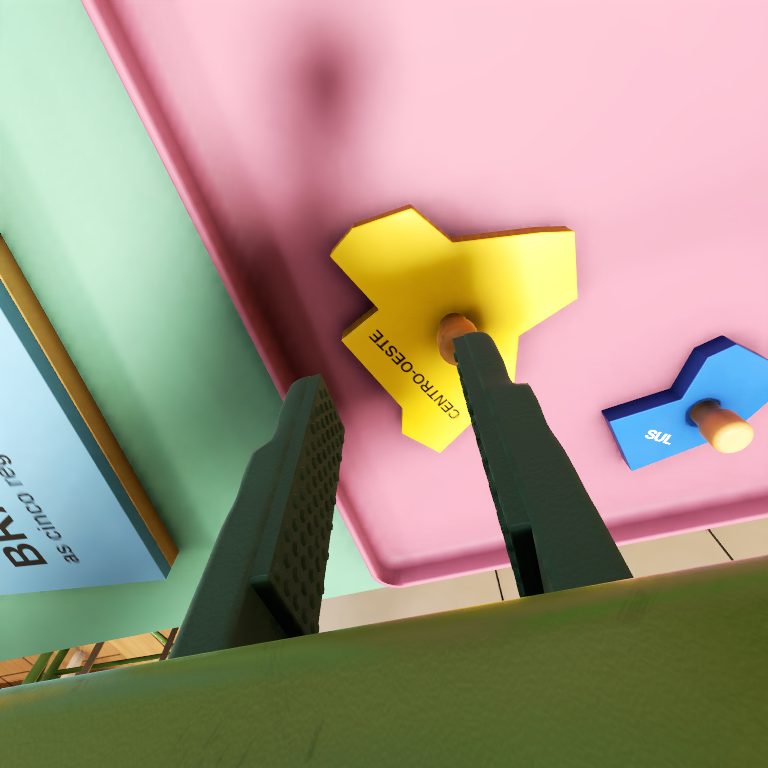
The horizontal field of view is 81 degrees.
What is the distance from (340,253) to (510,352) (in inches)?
3.22

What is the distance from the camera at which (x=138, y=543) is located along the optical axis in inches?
9.58

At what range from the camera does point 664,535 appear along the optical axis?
23.8cm

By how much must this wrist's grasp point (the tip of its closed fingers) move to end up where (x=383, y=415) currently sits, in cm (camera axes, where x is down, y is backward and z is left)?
(2.1, -7.3, 0.4)

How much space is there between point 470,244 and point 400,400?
74 millimetres

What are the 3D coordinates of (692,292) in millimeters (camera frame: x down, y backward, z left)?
(-38, -187, -129)

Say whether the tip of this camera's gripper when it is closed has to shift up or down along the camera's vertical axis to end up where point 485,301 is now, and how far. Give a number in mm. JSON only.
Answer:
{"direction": "up", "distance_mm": 28}

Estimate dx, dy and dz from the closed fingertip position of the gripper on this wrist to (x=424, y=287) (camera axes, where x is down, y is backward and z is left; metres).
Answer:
(-0.033, -0.030, -0.012)

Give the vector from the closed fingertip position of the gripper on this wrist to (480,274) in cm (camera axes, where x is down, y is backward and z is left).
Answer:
(-3.7, -2.8, -3.4)

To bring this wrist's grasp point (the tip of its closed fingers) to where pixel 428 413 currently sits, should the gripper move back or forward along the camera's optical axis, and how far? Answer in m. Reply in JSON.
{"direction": "forward", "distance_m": 0.060}

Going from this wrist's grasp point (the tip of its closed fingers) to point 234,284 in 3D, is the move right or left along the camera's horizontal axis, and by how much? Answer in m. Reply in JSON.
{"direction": "left", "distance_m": 0.061}

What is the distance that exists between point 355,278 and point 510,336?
0.224 feet

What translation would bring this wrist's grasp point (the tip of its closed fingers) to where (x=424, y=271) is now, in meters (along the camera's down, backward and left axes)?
(-0.038, -0.027, -0.012)

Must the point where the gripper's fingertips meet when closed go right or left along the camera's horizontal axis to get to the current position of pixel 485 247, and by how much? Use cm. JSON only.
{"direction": "right", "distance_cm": 3.5}

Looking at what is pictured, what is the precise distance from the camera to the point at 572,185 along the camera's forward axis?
0.167 metres

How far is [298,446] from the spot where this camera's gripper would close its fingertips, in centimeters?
5.2

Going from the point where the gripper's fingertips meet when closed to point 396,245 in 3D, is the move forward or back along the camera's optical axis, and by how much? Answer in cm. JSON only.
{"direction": "forward", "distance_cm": 2.2}

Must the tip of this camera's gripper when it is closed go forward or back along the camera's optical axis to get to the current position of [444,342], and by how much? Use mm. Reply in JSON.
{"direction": "forward", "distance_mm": 19}

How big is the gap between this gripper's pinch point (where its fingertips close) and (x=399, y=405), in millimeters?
72

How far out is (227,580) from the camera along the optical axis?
74 mm
